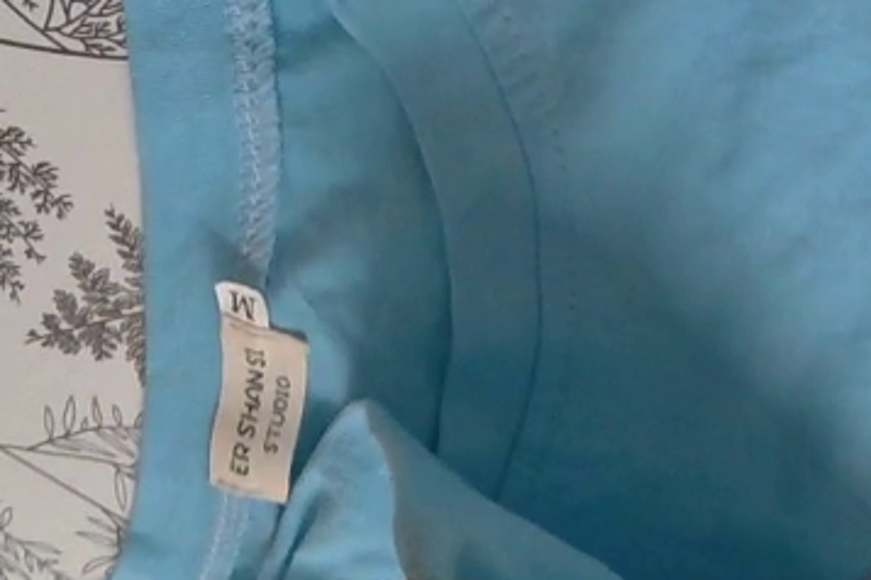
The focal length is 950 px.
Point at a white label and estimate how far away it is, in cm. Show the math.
Pixel: (262, 359)
Opposite edges: (220, 392), (303, 396)
Size in pixels = √((303 − 220)² + (396 − 392)²) = 83 px
Actual size ≈ 1.6 cm
Depth = focal length × actual size / size in pixels = 950 × 1.6 / 83 = 18.3 cm
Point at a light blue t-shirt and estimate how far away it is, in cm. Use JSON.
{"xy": [674, 84], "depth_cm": 15.2}
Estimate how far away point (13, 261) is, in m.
0.173
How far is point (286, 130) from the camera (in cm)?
15.8
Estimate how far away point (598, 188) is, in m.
0.160
